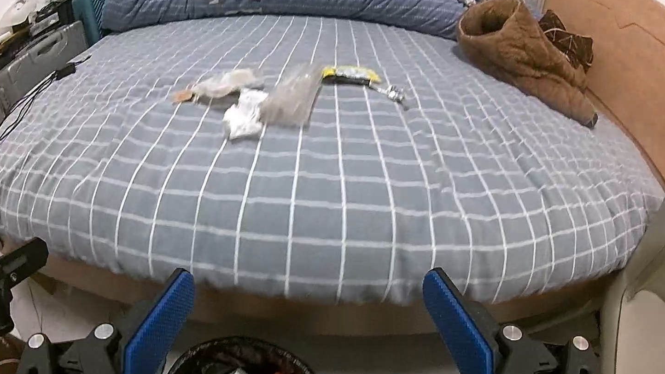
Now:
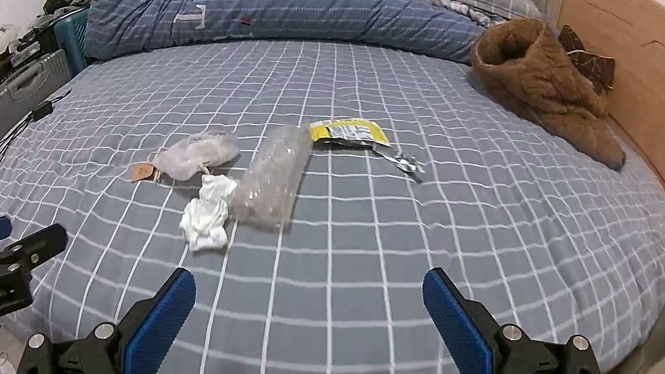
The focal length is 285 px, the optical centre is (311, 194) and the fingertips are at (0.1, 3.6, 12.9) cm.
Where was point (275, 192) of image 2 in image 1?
[297, 99]
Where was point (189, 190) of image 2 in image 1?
[223, 108]
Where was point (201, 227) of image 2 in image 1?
[238, 124]
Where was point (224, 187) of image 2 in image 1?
[257, 98]
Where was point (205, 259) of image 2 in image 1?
[242, 144]
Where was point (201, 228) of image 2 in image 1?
[239, 124]
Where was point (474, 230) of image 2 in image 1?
[451, 140]
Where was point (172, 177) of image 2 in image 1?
[211, 96]
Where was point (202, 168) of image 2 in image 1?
[237, 89]
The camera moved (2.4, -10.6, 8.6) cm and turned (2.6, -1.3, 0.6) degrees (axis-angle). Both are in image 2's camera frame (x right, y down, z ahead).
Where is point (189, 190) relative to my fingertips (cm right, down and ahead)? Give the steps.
Match in image 1: (223, 108)
Lens distortion: too large to triangulate
Depth: about 32.2 cm
Right of the camera: about -14.7 cm
Down from the camera: about -0.4 cm
From the fingertips = (right, down, depth) - fingertips = (-14.7, -0.4, 32.2) - (0.1, 3.6, 12.9) = (-14.8, -4.0, 19.3) cm
Between the fingers? no
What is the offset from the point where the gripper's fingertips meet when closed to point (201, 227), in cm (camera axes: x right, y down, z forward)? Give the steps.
Match in image 1: (238, 124)
Lens distortion: too large to triangulate
Depth: about 26.3 cm
Right of the camera: about -10.8 cm
Down from the camera: about 3.3 cm
From the fingertips = (right, down, depth) - fingertips = (-10.8, 3.3, 26.3) - (0.1, 3.6, 12.9) = (-10.9, -0.3, 13.4) cm
Between the fingers? no
